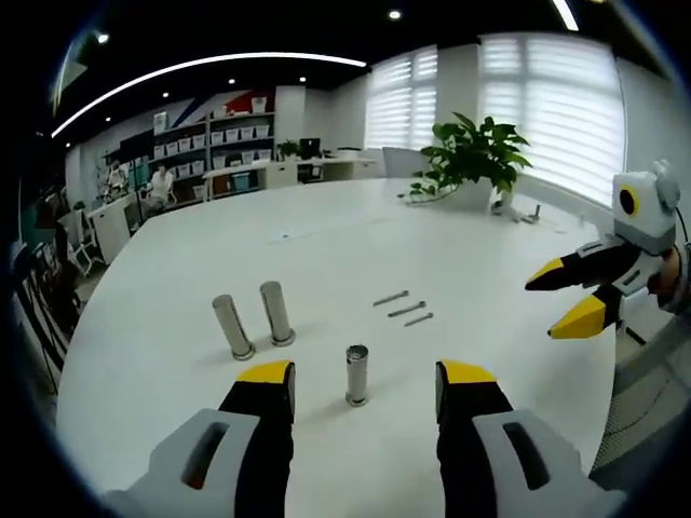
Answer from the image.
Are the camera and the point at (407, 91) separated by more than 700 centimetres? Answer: Nope.
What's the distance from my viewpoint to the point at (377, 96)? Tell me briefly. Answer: Roughly 333 centimetres from the viewpoint.
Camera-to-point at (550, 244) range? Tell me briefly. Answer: Around 50 centimetres.
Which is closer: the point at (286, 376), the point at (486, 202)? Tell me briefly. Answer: It's the point at (286, 376).
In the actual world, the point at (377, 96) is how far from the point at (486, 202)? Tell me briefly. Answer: That's roughly 382 centimetres.
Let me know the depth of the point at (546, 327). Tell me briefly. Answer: 22 centimetres from the camera.
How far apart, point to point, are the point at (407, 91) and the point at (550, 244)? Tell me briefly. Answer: My estimate is 347 centimetres.
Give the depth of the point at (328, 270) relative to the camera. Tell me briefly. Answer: About 34 centimetres.
